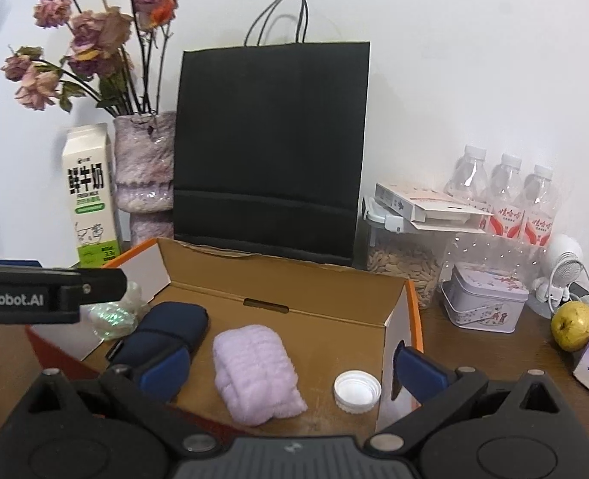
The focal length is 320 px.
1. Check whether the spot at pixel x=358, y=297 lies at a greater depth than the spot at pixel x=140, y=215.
no
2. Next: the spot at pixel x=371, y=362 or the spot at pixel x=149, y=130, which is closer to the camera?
the spot at pixel x=371, y=362
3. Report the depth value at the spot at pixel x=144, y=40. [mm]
321 millimeters
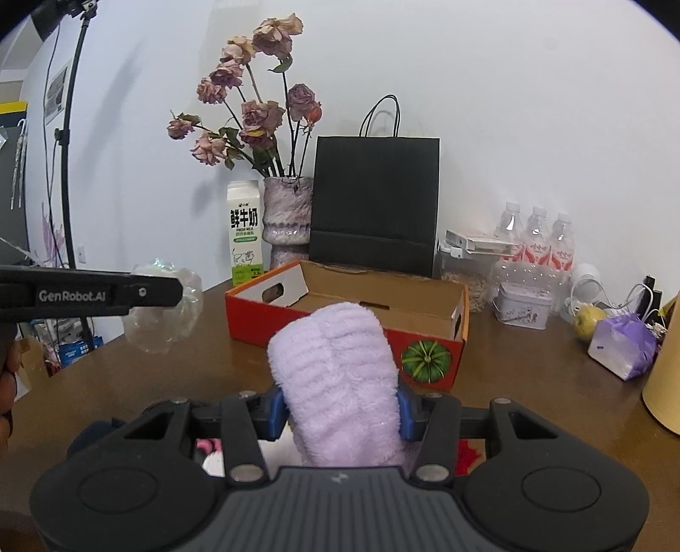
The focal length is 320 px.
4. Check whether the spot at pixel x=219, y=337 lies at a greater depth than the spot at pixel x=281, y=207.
no
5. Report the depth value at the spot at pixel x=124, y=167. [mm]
906 millimeters
